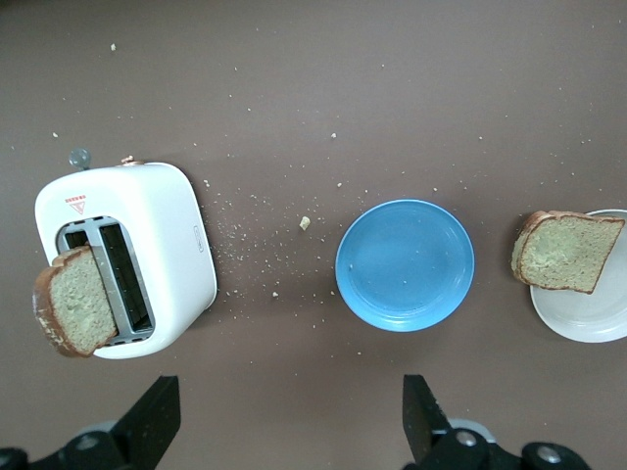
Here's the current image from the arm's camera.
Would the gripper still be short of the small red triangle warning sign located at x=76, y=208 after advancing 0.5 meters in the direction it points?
nope
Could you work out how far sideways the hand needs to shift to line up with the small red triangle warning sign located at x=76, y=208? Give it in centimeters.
left: 24.9 centimeters
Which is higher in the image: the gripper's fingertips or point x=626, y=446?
the gripper's fingertips
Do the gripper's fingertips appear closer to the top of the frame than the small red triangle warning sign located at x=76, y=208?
nope
